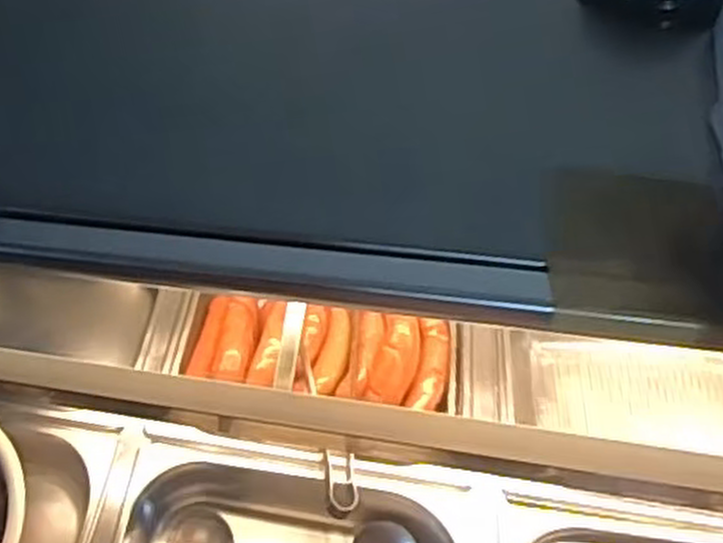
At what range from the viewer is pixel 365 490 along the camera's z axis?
803 millimetres

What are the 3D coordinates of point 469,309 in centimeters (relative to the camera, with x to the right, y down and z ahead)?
(4.3, 1.4, 34.8)

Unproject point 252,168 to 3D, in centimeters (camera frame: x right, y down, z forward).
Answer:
(-6.5, -6.2, 47.1)

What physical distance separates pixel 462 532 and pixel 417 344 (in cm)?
19.5

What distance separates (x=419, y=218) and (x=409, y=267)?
129mm

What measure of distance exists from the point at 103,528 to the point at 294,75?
503 millimetres

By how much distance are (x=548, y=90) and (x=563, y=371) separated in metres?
0.536

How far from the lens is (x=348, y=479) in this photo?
79.6 cm

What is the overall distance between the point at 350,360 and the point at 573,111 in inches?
18.37

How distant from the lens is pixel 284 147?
482 mm

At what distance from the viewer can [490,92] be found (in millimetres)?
501

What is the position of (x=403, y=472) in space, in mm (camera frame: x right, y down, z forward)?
(34, 187, 805)

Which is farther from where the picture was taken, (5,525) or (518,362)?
(518,362)

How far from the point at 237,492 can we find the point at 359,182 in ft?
1.534

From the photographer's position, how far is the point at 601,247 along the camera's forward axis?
0.352 metres

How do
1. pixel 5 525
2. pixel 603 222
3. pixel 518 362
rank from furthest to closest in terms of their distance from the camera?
pixel 518 362, pixel 5 525, pixel 603 222

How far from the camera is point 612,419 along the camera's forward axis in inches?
34.81

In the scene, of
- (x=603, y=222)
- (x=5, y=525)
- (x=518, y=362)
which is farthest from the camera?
(x=518, y=362)

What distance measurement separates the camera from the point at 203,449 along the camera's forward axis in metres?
0.828

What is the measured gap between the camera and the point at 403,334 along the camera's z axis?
84.8 centimetres

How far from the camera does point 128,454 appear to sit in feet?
2.667

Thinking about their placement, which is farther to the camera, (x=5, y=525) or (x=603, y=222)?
(x=5, y=525)
